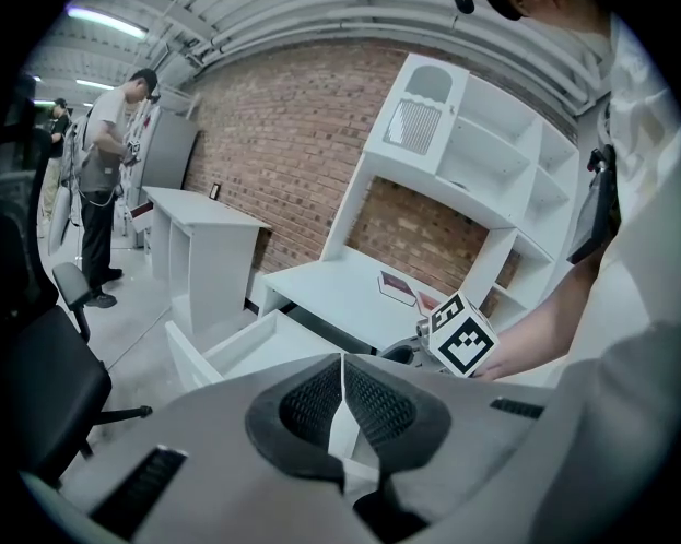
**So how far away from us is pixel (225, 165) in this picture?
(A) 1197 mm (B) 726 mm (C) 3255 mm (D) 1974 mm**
(A) 1197 mm

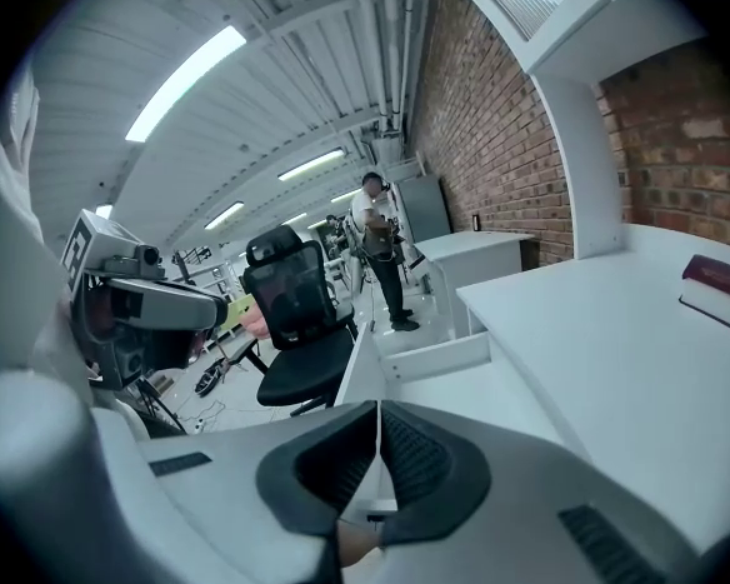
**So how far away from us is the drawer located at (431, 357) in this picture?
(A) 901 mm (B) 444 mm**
(B) 444 mm

